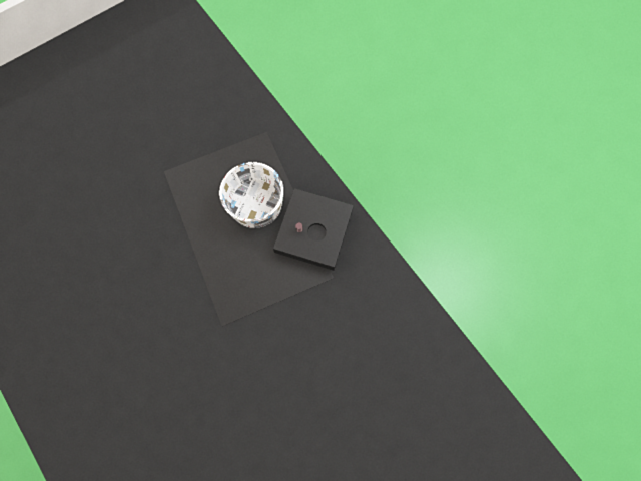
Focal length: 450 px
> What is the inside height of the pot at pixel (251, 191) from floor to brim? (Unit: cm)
6.2
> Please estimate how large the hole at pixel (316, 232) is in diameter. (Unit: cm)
3.7
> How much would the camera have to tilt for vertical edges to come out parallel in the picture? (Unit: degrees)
73
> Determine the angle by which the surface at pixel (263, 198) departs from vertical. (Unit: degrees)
90
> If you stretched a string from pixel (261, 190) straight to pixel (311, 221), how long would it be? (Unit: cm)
13.5
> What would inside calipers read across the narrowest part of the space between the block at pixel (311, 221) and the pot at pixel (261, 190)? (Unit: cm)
1.3
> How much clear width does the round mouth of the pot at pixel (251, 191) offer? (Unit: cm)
11.7
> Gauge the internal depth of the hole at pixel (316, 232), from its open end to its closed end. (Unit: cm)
1.0
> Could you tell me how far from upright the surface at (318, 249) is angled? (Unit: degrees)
90
